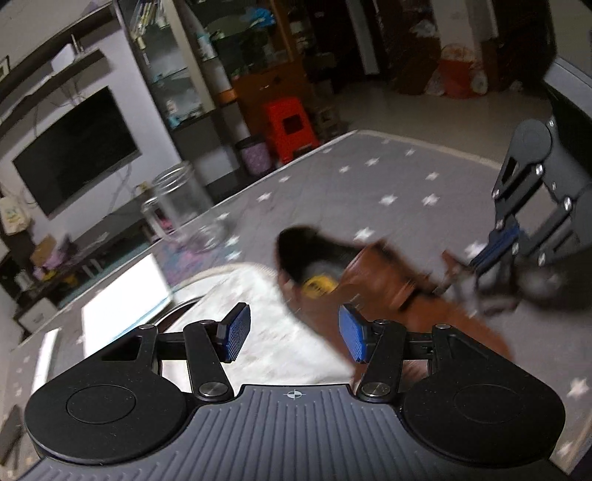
1. Work out how far the spot at (274, 332) is from the camera's viewpoint. Answer in feet.
Approx. 0.9 ft.
2. What's the depth of the spot at (320, 136) in this frame in feet?
Approx. 7.8 ft.
3. Along the viewing direction, how far away is the spot at (477, 98) in feet?
Approx. 8.5 ft.
4. i need the depth for the spot at (238, 114)
Answer in feet.
Approx. 7.0 ft.
